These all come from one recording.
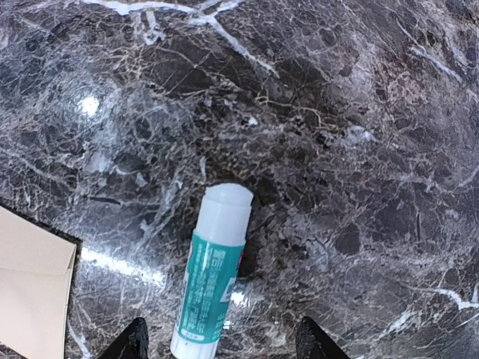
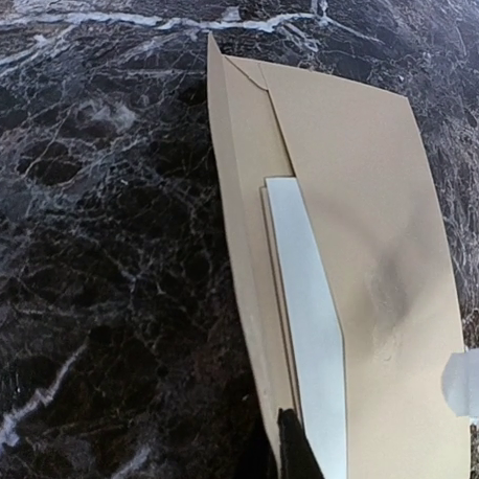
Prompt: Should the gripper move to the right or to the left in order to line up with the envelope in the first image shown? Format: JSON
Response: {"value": "left"}

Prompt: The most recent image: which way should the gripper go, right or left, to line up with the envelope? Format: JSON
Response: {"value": "right"}

